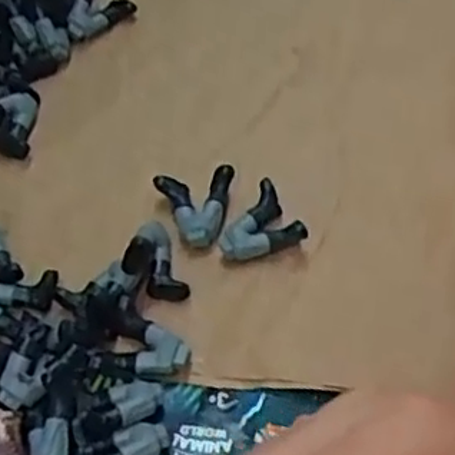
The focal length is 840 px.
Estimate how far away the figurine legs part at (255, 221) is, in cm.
40.9
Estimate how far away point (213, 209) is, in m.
0.412
